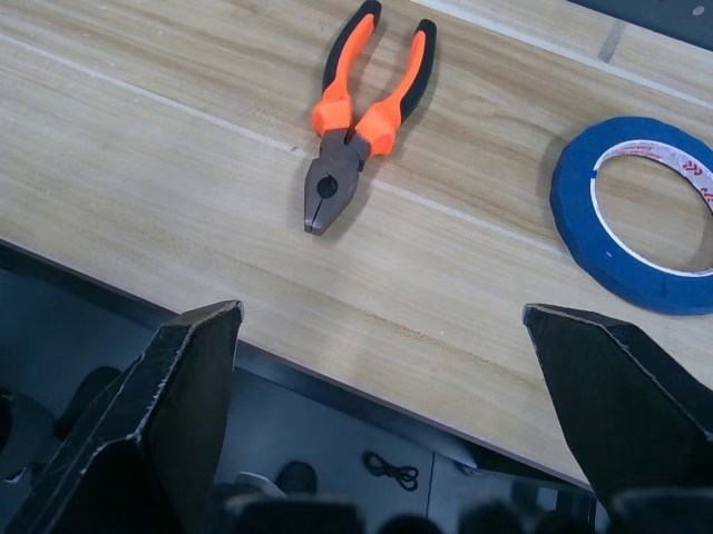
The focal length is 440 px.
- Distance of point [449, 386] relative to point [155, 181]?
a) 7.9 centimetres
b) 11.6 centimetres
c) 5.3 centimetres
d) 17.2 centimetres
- d
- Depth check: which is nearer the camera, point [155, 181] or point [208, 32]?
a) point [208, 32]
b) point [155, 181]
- b
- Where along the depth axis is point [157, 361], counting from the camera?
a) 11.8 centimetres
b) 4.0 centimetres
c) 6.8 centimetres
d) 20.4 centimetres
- c
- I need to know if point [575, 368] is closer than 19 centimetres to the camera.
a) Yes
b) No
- a
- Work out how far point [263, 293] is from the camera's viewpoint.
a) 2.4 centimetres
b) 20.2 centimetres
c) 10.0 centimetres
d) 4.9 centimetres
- b
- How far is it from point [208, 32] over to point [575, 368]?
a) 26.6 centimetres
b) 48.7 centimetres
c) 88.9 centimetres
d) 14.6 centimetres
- a
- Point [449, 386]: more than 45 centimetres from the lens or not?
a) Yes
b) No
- b
